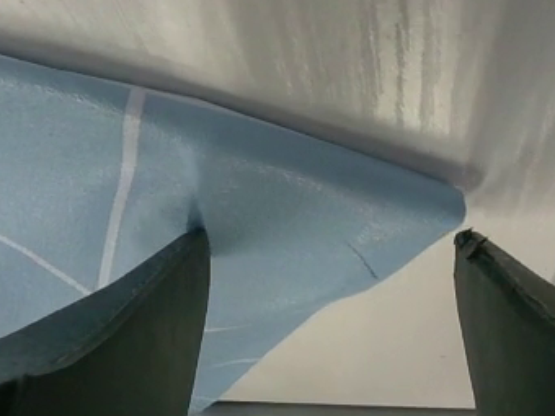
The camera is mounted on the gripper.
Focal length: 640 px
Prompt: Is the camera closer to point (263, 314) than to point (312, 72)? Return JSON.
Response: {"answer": false}

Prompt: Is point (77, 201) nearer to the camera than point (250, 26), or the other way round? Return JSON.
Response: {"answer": "point (250, 26)"}

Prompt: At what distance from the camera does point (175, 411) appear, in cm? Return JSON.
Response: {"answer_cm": 12.4}

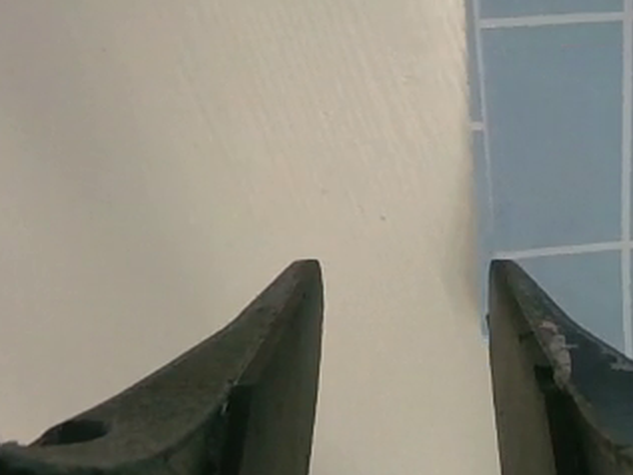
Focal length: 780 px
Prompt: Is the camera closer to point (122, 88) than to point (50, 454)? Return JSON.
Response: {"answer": false}

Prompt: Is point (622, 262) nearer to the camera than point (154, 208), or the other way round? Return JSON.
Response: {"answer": "point (622, 262)"}

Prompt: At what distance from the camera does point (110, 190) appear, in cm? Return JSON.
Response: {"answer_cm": 32.6}

